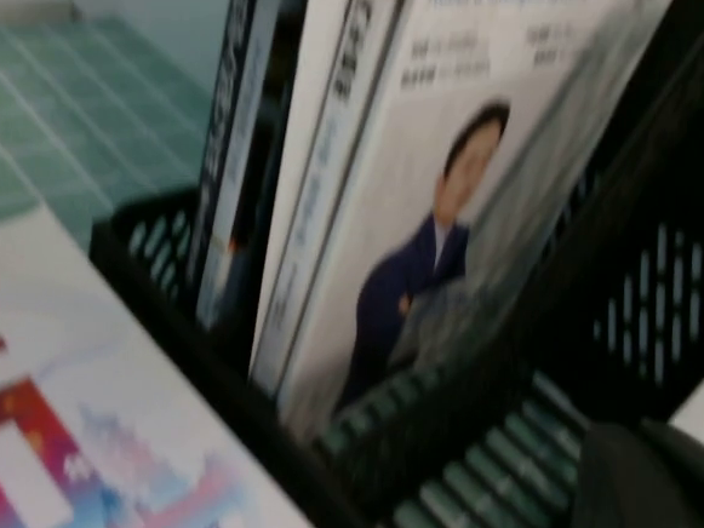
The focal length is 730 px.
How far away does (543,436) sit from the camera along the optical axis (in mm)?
469

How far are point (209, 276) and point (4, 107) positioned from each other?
29.7 cm

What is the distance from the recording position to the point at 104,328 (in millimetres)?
346

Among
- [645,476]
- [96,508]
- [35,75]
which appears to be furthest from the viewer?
[35,75]

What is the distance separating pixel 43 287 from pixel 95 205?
0.514 feet

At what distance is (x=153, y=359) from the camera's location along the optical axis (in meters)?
0.342

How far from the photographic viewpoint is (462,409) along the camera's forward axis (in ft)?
1.326

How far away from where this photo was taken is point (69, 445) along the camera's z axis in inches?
11.65

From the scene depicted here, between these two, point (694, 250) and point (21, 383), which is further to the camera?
point (694, 250)

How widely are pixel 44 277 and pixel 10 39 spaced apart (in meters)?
0.355

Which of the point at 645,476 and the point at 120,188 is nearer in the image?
the point at 645,476

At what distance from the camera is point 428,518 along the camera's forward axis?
0.394 metres

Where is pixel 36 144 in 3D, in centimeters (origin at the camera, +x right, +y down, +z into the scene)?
(-22.7, -8.6, 52.9)

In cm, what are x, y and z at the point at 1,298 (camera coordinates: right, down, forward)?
(-16.4, 1.6, 34.2)

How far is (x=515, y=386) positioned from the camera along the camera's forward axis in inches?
17.79

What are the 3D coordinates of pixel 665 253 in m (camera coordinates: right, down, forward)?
(0.195, -0.006, 0.463)

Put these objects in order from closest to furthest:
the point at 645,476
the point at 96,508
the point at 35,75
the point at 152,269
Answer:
1. the point at 645,476
2. the point at 96,508
3. the point at 152,269
4. the point at 35,75

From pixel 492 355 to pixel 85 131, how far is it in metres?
0.356

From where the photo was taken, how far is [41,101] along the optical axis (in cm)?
57.1

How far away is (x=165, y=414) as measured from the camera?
0.318 metres

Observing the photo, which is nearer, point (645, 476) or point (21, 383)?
point (645, 476)

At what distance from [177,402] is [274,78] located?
0.148 metres

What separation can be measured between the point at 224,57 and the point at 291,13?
4.1 cm
